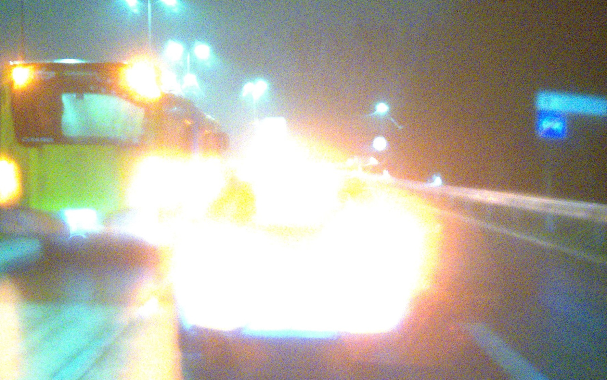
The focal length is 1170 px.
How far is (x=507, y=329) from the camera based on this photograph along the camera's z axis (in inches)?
447

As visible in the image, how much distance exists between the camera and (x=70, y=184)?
1796 cm

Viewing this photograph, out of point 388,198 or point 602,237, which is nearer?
point 388,198

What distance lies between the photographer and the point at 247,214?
327 inches

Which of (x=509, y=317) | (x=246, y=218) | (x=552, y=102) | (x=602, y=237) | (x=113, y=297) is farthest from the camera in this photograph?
(x=552, y=102)

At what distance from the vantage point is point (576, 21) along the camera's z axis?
2758 cm

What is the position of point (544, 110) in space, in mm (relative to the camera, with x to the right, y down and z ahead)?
(5683, -1861, 27674)

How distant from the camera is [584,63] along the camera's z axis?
27.7 metres

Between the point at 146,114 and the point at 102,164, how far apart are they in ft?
3.33

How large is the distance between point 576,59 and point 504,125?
88.9 inches

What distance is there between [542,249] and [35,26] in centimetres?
1416

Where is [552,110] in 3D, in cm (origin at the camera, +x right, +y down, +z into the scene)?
(585, -186, 2759)

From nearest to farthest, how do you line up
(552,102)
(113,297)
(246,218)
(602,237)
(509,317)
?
(246,218) → (509,317) → (113,297) → (602,237) → (552,102)

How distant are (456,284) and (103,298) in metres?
5.66

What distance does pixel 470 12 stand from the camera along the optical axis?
41896 mm

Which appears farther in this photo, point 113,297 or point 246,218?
point 113,297

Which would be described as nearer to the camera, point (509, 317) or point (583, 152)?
point (509, 317)

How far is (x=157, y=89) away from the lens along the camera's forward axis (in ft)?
59.0

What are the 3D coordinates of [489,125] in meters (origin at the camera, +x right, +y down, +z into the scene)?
(4.43, -1.51, 27.94)

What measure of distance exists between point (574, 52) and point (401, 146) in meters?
47.8

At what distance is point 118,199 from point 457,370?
32.3ft

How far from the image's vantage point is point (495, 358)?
9.74 meters

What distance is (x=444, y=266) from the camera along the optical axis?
18.7 meters
